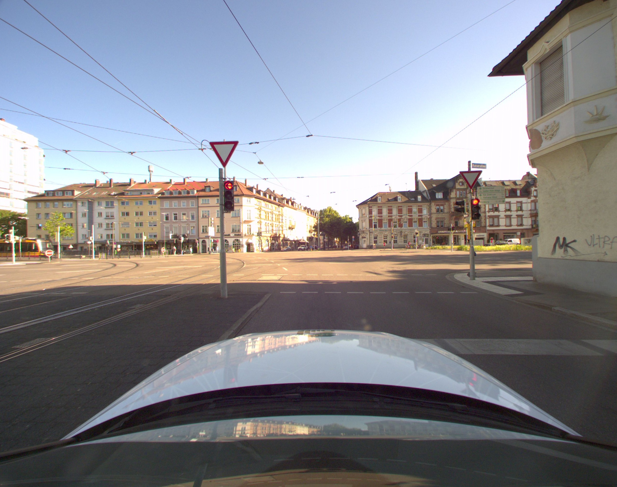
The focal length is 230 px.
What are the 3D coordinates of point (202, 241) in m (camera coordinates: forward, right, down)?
(59.18, -28.33, -0.08)

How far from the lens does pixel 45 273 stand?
14.8 m

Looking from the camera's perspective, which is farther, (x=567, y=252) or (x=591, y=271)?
(x=567, y=252)

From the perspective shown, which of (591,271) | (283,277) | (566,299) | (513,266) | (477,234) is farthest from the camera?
(477,234)

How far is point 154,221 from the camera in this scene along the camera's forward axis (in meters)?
58.5

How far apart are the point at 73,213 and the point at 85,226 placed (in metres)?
4.31

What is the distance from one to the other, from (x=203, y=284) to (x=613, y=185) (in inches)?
474

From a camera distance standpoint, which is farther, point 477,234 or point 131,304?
point 477,234

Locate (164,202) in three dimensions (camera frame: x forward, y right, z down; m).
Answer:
(58.66, -37.65, -9.89)

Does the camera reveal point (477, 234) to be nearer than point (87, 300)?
No

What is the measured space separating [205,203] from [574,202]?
6267 cm

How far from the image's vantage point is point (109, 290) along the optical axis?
774cm

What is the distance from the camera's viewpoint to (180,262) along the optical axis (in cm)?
1965

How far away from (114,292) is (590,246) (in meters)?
13.8

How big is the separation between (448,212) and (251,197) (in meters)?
49.5

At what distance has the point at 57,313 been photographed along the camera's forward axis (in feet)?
16.9

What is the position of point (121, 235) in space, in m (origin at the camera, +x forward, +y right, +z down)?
(58.70, -48.76, -1.74)

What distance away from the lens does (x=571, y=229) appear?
6580 mm

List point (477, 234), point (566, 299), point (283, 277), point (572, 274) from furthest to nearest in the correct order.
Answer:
point (477, 234)
point (283, 277)
point (572, 274)
point (566, 299)

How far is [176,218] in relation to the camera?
58275 millimetres

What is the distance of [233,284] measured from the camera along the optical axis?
808 centimetres

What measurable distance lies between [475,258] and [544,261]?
13110 millimetres

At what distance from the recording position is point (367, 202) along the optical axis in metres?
56.9
